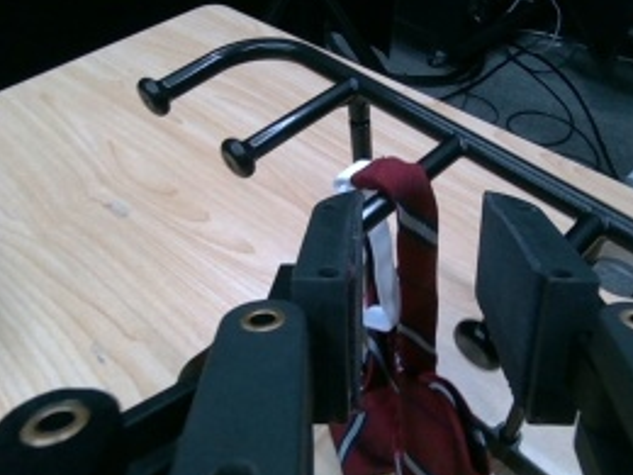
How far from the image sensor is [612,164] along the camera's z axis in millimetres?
1335

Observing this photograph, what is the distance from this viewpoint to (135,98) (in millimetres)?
525

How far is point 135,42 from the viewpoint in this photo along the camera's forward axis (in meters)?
0.598

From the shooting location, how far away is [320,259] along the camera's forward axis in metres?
0.081

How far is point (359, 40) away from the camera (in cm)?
154.7

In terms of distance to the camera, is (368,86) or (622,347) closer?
(622,347)

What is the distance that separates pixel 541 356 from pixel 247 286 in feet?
0.974

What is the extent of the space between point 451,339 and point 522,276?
0.835ft

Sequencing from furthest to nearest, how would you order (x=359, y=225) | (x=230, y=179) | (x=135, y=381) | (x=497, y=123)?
(x=497, y=123), (x=230, y=179), (x=135, y=381), (x=359, y=225)

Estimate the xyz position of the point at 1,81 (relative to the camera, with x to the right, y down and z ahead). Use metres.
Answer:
(-0.579, -0.290, 1.041)

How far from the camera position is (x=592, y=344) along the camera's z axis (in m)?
0.069

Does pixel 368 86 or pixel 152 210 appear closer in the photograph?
pixel 368 86

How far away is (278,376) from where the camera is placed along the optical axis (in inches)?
2.43

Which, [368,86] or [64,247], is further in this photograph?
[64,247]

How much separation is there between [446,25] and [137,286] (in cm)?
145.8

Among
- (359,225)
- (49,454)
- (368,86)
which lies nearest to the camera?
(49,454)

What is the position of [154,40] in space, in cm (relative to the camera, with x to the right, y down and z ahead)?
(-17.6, -21.8, 59.9)

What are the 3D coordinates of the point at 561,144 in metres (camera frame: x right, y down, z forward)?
(0.685, -0.259, 1.402)

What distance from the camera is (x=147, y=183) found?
1.442 ft

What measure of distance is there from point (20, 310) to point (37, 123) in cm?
21.6

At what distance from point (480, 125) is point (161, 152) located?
27.9 cm

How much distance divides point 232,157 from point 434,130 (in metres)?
0.060

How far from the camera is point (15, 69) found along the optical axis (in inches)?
41.11
